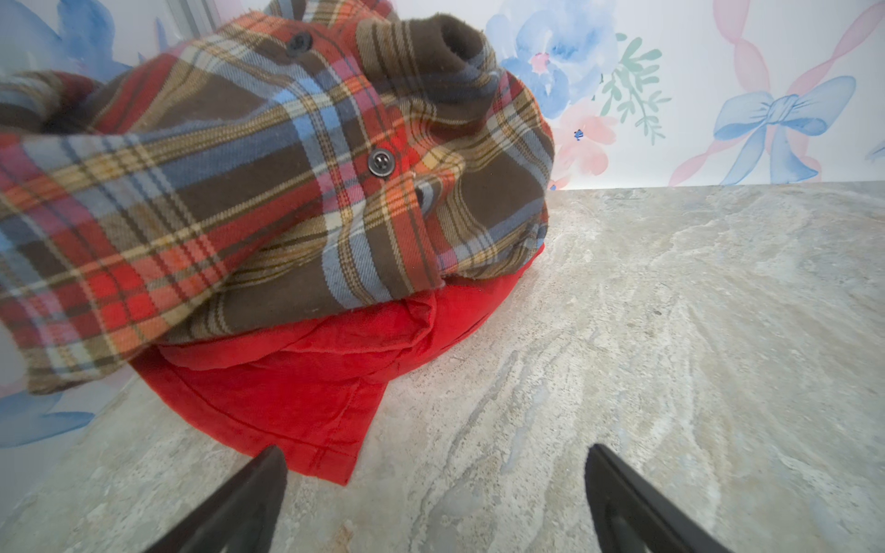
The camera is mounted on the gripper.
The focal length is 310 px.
To push the red cloth @ (x=287, y=392) aside, should the gripper travel along the right or left part of the frame? Left.
Assuming grippers parked at each side edge of the image and the closer one picks things up, will the left gripper pick up the red cloth @ (x=287, y=392)? Yes.
